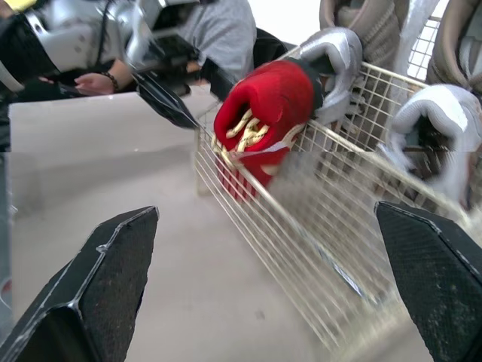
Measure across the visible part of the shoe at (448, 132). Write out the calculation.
Physical span ~ 6.2 cm
Edges: (421, 179), (472, 94)
Span in pixels = sqrt((472 - 421)**2 + (179 - 94)**2) = 99 px
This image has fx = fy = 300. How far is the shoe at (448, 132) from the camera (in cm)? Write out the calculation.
Distance from the camera = focal length * physical span / span in pixels = 300 * 6.2 / 99 = 18.8 cm
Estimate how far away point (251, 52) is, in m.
0.847
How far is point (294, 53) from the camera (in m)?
0.260
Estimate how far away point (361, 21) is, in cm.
26.0
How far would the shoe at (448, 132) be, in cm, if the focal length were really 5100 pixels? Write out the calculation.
Distance from the camera = focal length * physical span / span in pixels = 5100 * 6.2 / 99 = 319.4 cm
